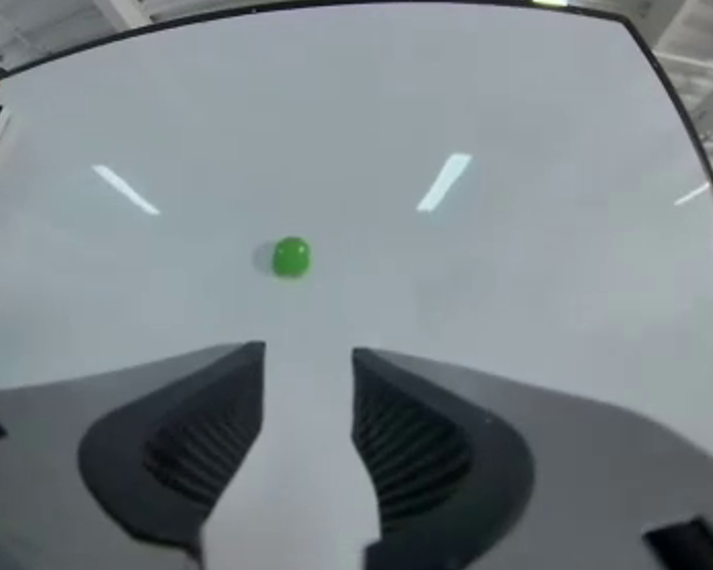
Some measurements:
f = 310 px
### Which one is more distant from the lens: the point at x=453, y=105 or the point at x=56, y=37?
A: the point at x=453, y=105
B: the point at x=56, y=37
B

### Depth of the magnet at x=287, y=257 from the viewer?
A: 9 inches
B: 2 inches
C: 5 inches
A

### camera to the point at x=199, y=181 distance pls
A: 5 inches
B: 10 inches
C: 7 inches
D: 3 inches
B

### Looking at this photo, what's the depth of the point at x=289, y=68?
A: 7 inches
B: 11 inches
B

### How much distance lies between the point at x=199, y=181 and the magnet at x=287, y=257, point to point?
A: 9 inches
B: 1 inch
C: 5 inches
D: 3 inches
C

### Which is more close to camera, the point at x=265, y=476 or the point at x=175, y=117?
A: the point at x=175, y=117
B: the point at x=265, y=476
B

### Please tell me the depth of the point at x=488, y=368 as seen from the camera.
A: 14 inches
B: 4 inches
C: 6 inches
D: 9 inches
D

### Estimate the real-world distance between the point at x=453, y=105 and the point at x=175, y=117.
A: 19 inches
B: 12 inches
B

